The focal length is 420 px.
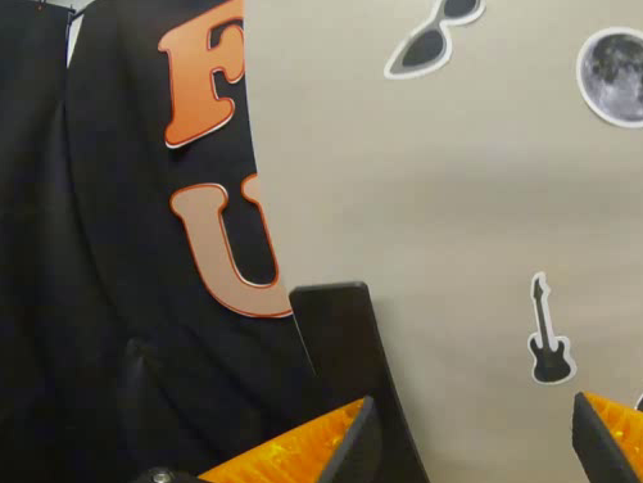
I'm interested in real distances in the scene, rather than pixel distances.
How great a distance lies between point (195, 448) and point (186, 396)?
164mm

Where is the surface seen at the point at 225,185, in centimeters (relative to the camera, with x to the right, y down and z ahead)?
(-17.8, -10.9, 74.2)

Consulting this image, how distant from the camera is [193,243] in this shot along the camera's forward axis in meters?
0.80

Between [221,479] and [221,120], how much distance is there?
720 mm

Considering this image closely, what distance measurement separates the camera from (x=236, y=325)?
2.652 feet

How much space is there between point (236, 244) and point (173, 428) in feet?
1.83

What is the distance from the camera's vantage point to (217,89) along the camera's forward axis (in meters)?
0.73

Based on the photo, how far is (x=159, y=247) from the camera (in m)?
0.84

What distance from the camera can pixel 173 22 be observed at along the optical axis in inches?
30.64

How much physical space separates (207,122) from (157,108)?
0.16 meters

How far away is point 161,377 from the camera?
0.89m

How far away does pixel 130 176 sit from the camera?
84.5cm

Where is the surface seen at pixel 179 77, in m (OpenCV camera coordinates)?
(-0.317, -0.358, 0.767)

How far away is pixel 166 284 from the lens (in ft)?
2.82
